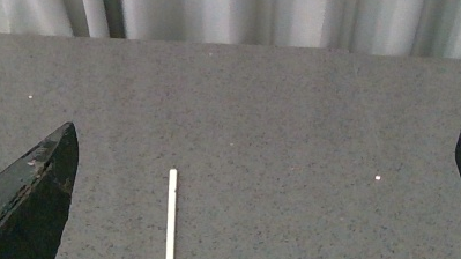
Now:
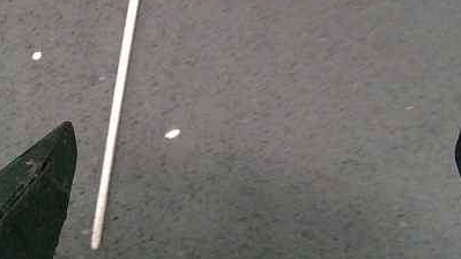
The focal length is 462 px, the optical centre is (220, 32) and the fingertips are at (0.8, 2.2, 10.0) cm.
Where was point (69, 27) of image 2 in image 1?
[120, 252]
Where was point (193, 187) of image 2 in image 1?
out of view
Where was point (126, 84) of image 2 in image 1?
out of view
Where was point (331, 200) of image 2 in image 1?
out of view
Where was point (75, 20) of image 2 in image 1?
[124, 245]
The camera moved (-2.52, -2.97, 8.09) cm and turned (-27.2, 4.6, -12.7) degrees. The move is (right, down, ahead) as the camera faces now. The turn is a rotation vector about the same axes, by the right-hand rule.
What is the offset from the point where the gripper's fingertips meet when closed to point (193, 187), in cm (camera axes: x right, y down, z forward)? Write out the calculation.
Same point in image 1: out of view, so can't triangulate
Depth by eye ≈ 29.1 cm
Right of the camera = (x - centre x) · depth / focal length = (193 - 220) · 29.1 / 462 = -1.7 cm
Down from the camera = (y - centre y) · depth / focal length = (187 - 32) · 29.1 / 462 = 9.8 cm
From the fingertips = (right, down, depth) - fingertips = (-1.7, 9.8, 29.1) - (0.8, 2.2, 10.0) = (-2.5, 7.6, 19.1) cm
Between the fingers? no
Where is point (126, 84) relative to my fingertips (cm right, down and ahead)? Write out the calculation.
Same point in image 1: out of view, so can't triangulate
Depth by eye ≈ 31.6 cm
Right of the camera = (x - centre x) · depth / focal length = (126 - 220) · 31.6 / 462 = -6.4 cm
Down from the camera = (y - centre y) · depth / focal length = (84 - 32) · 31.6 / 462 = 3.6 cm
From the fingertips = (right, down, depth) - fingertips = (-6.4, 3.6, 31.6) - (0.8, 2.2, 10.0) = (-7.2, 1.4, 21.6) cm
Between the fingers? no
